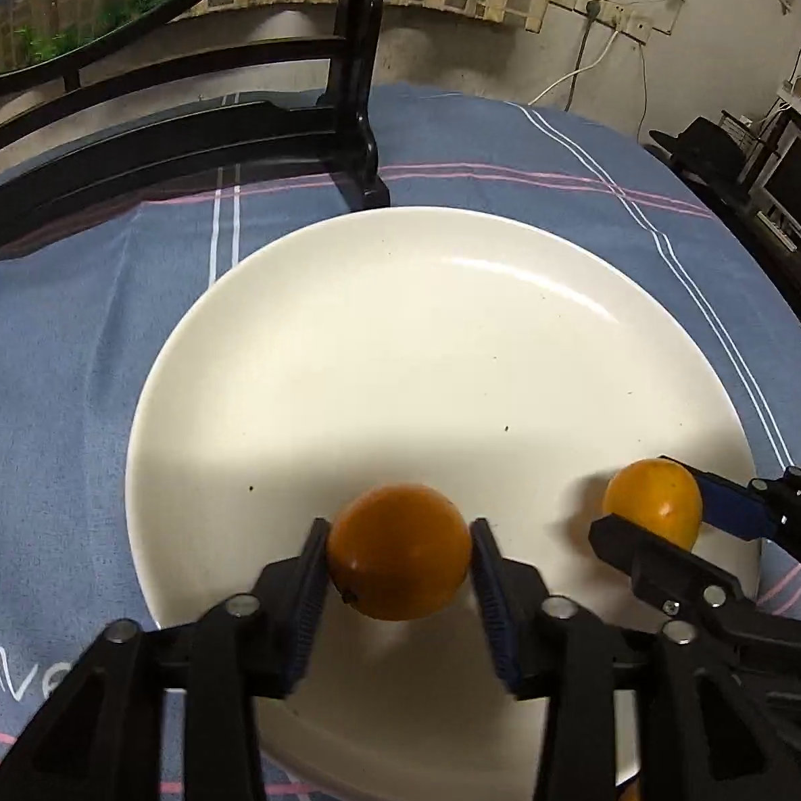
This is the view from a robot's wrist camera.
- How far should the jaws open to grab the orange at pixel column 399, row 547?
- I'd estimate 0.038 m.
